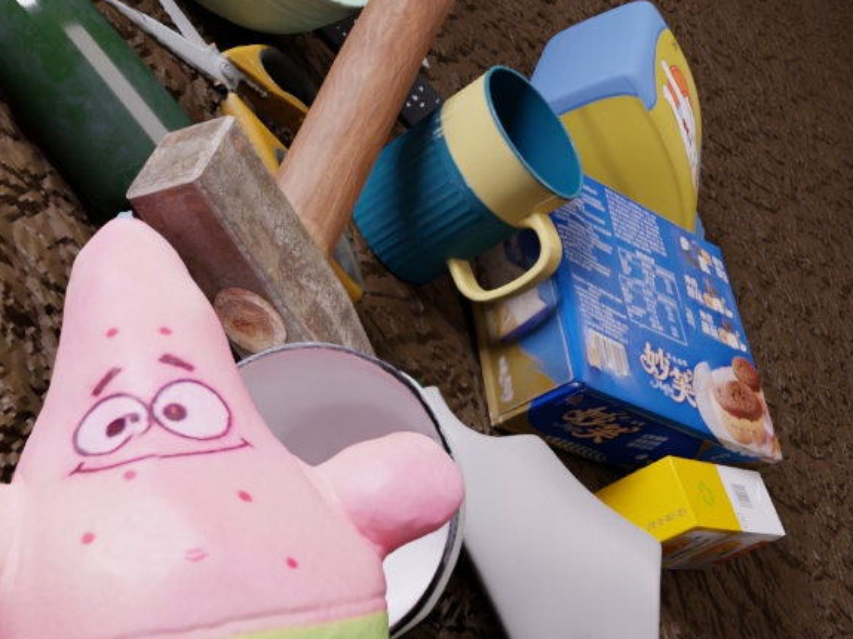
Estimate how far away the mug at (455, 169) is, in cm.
74.6
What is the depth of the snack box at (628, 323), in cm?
82.7
